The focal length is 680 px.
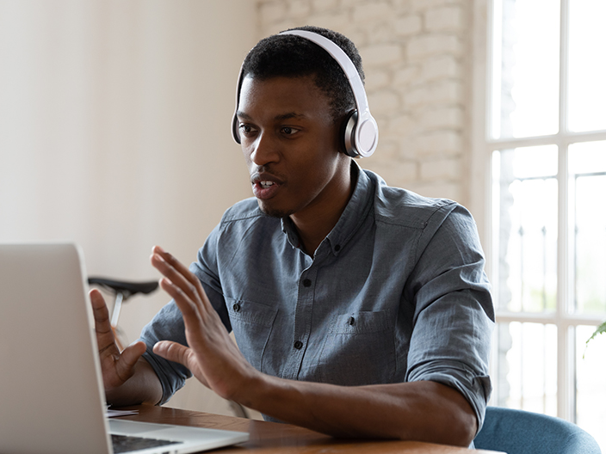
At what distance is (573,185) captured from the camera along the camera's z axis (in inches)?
96.0

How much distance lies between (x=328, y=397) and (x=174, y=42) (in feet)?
7.65

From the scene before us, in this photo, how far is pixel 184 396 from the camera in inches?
110

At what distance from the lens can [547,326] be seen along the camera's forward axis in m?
2.47

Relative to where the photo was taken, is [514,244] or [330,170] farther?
[514,244]

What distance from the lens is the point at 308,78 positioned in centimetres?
122

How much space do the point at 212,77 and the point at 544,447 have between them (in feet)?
7.72

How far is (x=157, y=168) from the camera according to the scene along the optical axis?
274 cm

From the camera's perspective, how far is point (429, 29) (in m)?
2.64

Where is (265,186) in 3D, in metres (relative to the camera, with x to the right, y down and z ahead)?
(-0.07, -0.07, 1.19)

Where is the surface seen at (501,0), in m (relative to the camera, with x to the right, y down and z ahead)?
(0.77, -0.88, 2.62)

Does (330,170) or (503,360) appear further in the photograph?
(503,360)

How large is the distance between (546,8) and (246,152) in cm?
179

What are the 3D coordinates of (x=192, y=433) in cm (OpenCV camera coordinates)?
(-13, 24, 80)

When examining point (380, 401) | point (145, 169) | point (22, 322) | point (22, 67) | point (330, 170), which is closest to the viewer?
point (22, 322)

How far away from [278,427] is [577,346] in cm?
185

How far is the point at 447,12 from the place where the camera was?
102 inches

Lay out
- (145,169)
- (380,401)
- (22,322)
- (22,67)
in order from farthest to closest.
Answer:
1. (145,169)
2. (22,67)
3. (380,401)
4. (22,322)

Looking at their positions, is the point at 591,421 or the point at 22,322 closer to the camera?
the point at 22,322

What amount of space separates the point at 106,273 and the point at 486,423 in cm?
173

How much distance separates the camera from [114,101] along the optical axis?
2578 millimetres

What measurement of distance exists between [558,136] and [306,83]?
1.56 meters

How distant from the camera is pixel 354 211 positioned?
125 centimetres
